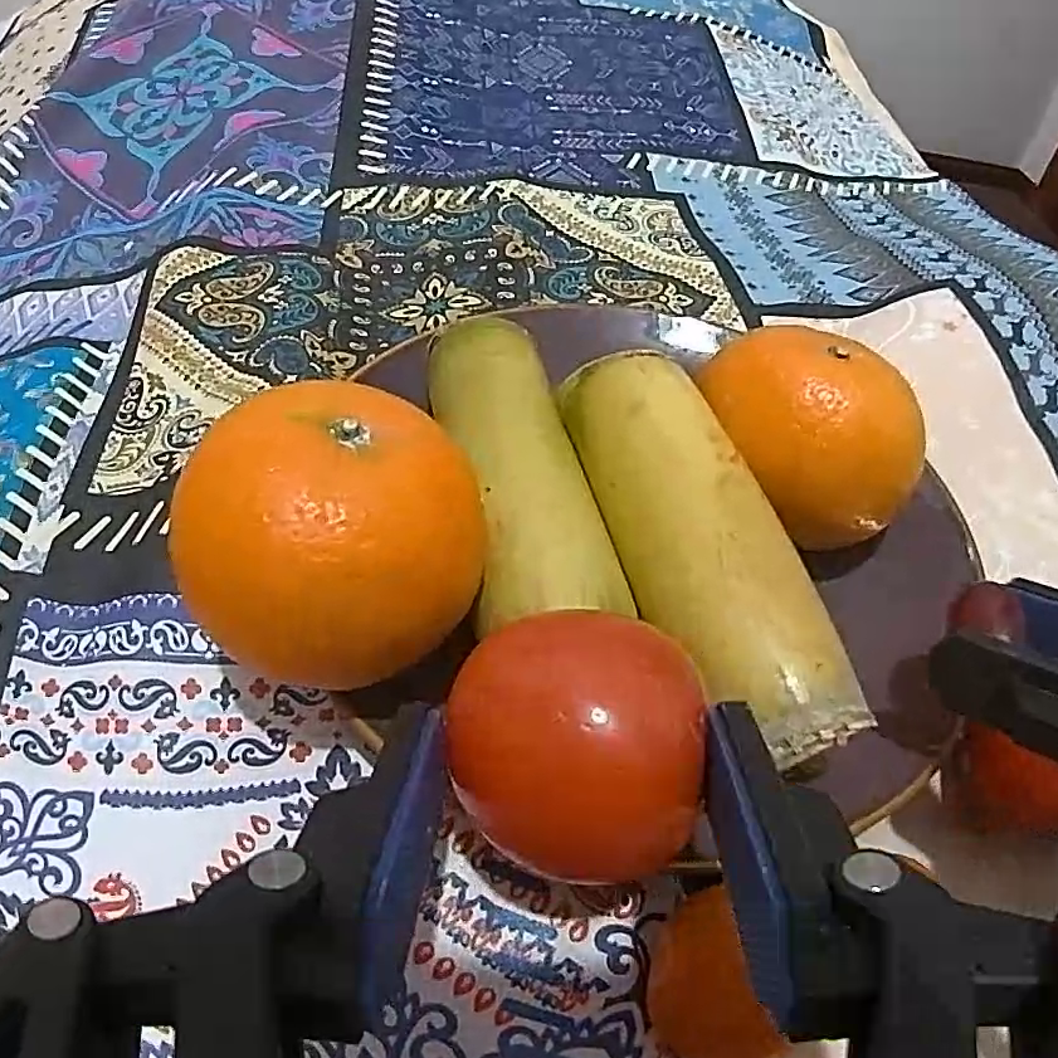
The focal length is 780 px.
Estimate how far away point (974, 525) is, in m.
0.237
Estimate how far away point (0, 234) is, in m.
0.276
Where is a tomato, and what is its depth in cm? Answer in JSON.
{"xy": [578, 742], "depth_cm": 10.5}
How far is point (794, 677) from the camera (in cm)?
14.3
